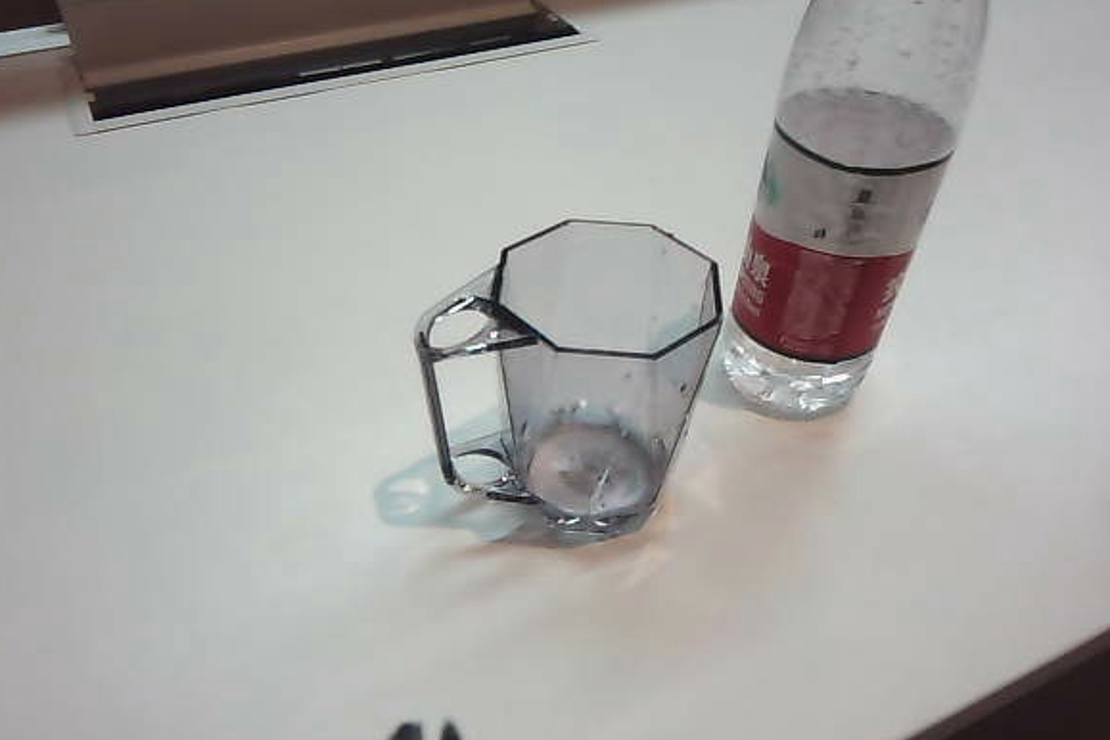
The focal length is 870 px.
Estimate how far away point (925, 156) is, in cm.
30.5
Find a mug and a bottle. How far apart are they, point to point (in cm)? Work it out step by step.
Mug: at (601, 313), depth ~ 34.0 cm
Bottle: at (877, 83), depth ~ 29.8 cm
Gap in the image plane ~ 11.6 cm
Depth gap = 34.0 - 29.8 = 4.2 cm
Distance = sqrt(gap in the image plane**2 + depth gap**2) = sqrt(11.6**2 + 4.2**2) = 12.3 cm
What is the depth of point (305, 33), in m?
0.692
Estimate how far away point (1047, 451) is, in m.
0.382
